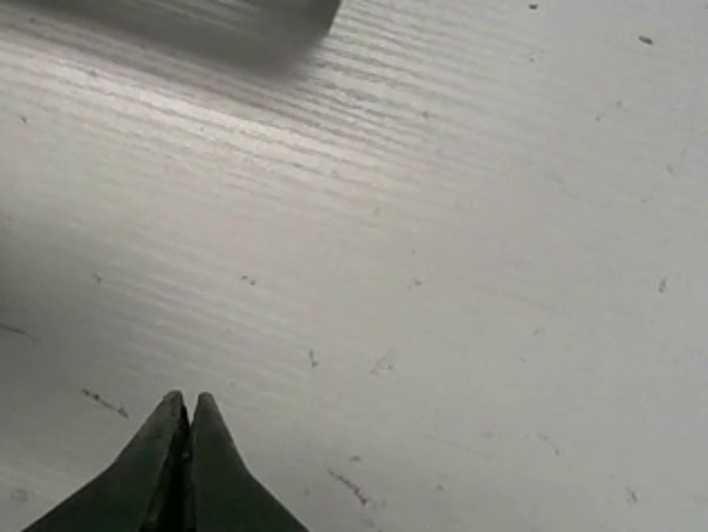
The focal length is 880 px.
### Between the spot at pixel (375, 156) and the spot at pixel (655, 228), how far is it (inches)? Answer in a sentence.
In the real scene, the spot at pixel (655, 228) and the spot at pixel (375, 156) are separated by 3.5 inches, point to point.

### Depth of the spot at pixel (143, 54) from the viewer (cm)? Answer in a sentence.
The range from the camera to the spot at pixel (143, 54) is 25.7 centimeters.

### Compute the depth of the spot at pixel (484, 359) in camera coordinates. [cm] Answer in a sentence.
From where the picture was taken, the spot at pixel (484, 359) is about 27.4 centimeters away.

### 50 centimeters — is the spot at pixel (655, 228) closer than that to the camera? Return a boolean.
True

